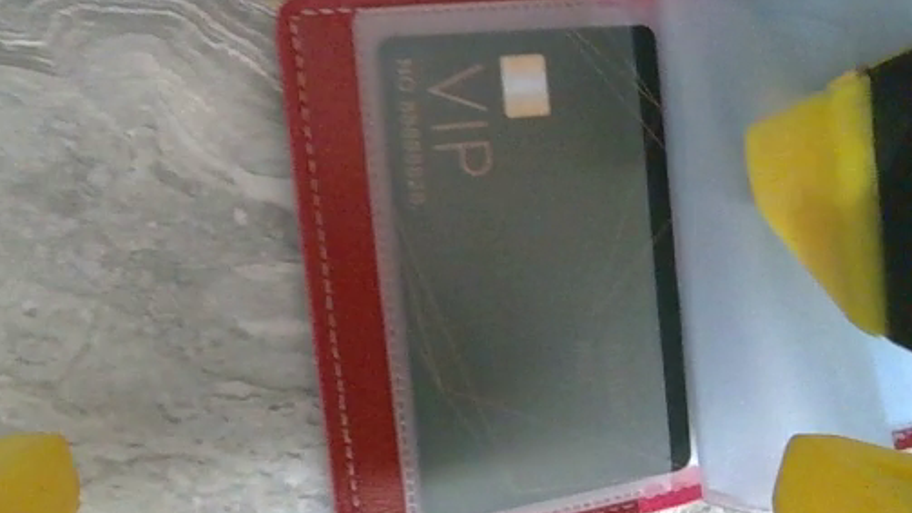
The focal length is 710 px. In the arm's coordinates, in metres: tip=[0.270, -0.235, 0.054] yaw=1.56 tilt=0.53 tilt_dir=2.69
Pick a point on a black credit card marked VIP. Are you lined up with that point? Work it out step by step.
Black credit card marked VIP: at (532, 296)
Going straight down, the gripper lands at: (380, 415)
Error right in the picture ≈ 0.027 m
Error up in the picture ≈ 0.020 m
Picture right, in the arm's axes = (cos(yaw), sin(yaw)) = (cos(1.56), sin(1.56)) = (0.011, 1.000)
Picture up, in the arm's axes = (-sin(yaw), cos(yaw)) = (-1.000, 0.011)
Move = error right · picture right + error up · picture up = 0.027 · (0.011, 1.000) + 0.020 · (-1.000, 0.011) = (-0.020, 0.027) m
New position = tip + move = (0.270, -0.235) + (-0.020, 0.027) = (0.250, -0.208) m
Distance to move = √((-0.020)² + 0.027²) = 0.034 m
Lined up (within 0.02 m)? 0.034 ≥ 0.02, so no
